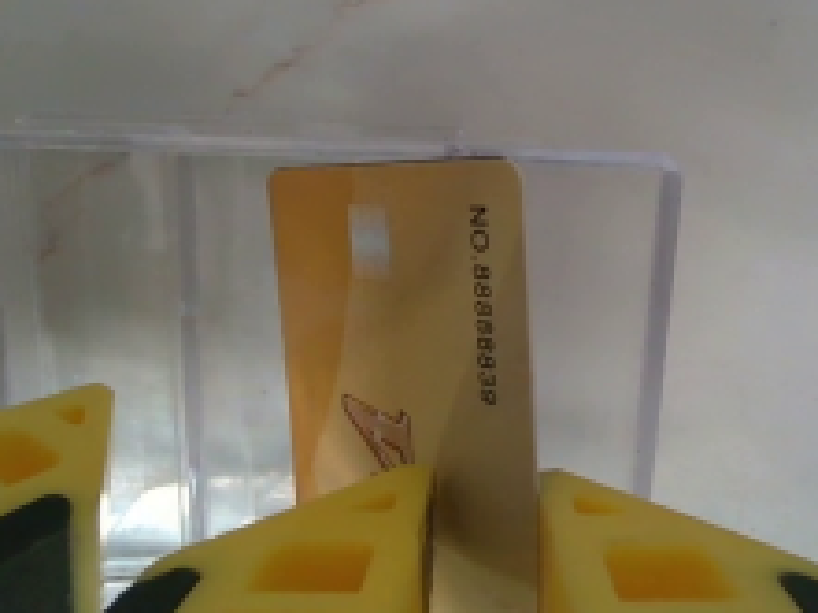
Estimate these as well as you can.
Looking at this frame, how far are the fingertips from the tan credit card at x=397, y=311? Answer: That's about 29 mm.
